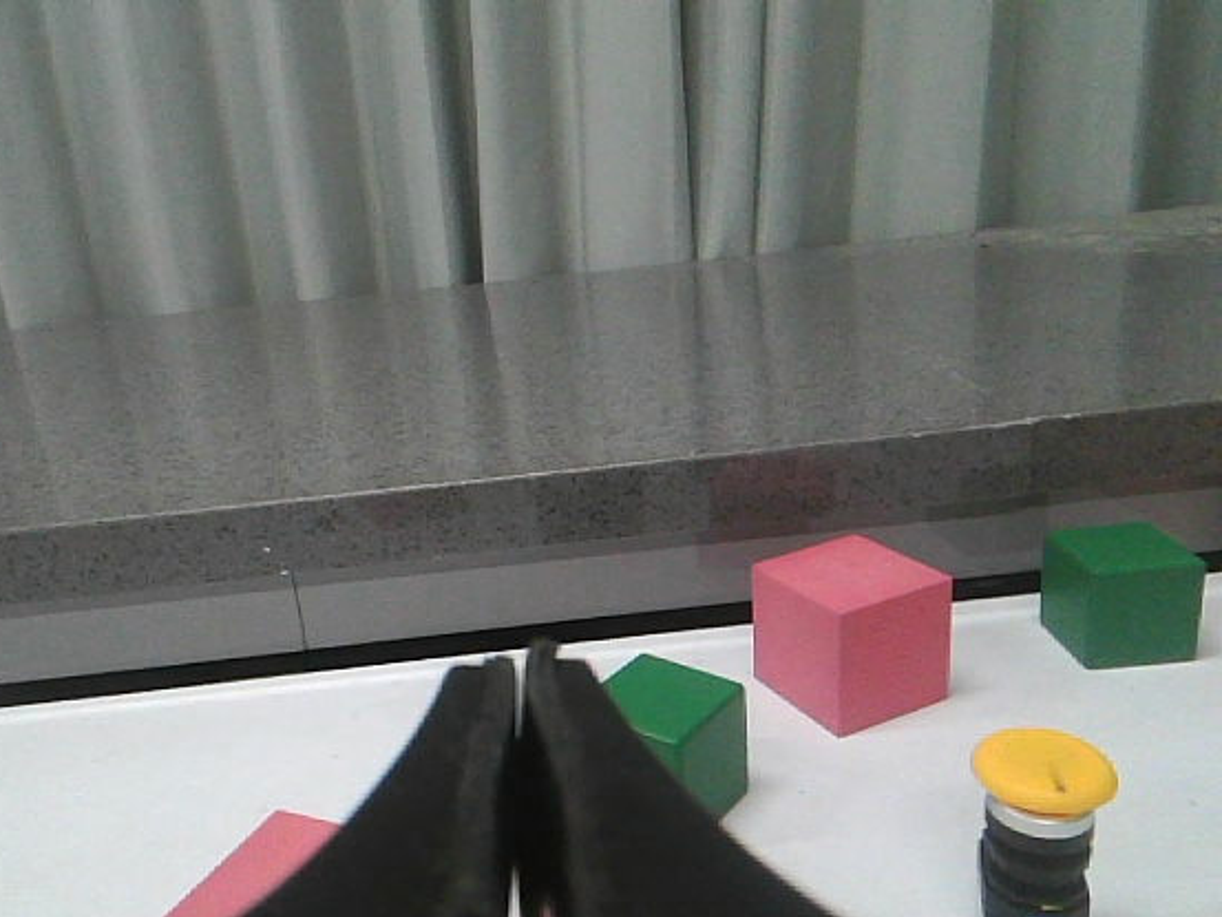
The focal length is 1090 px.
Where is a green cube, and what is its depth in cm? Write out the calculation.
Position in the image: (1121, 586)
Edges: (1117, 524), (1128, 663)
Apparent size = √((1128 - 1117)² + (663 - 524)²) = 139 px
Real size ≈ 6.5 cm
Depth = focal length × real size / apparent size = 1090 × 6.5 / 139 = 51.0 cm
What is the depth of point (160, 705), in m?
0.54
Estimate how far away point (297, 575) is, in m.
0.54
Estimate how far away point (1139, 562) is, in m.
0.48
